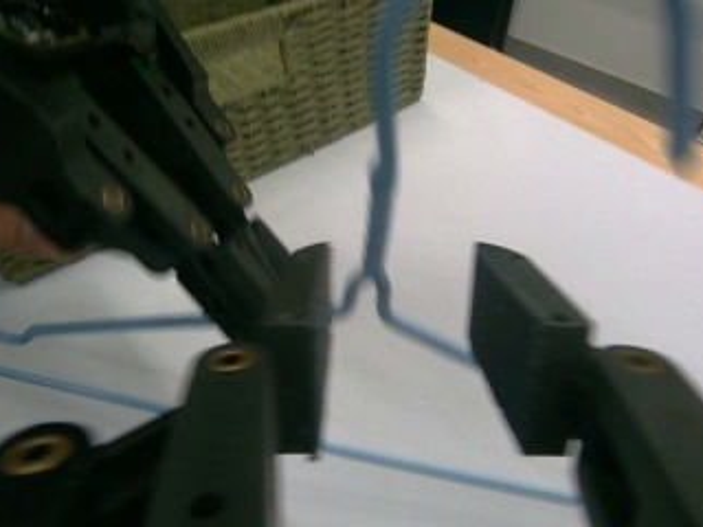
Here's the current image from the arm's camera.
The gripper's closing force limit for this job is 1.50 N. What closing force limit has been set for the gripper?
The closing force limit is 1.50 N.
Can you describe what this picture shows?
Black robot gripper parts are close to a twisted blue cord above a white surface, with a woven basket behind them.
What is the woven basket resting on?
The basket is resting on the white surface.
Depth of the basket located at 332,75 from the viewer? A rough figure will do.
38 cm.
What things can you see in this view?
I can see black gripper parts, a blue cord, a woven basket and a white surface with a wooden edge.
